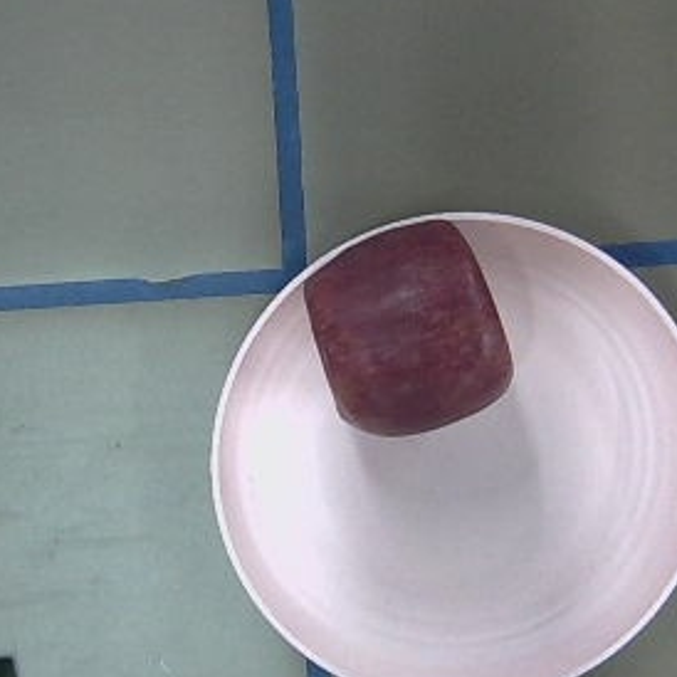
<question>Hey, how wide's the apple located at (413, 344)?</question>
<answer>2.4 in</answer>
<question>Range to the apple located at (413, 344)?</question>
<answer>15.5 in</answer>
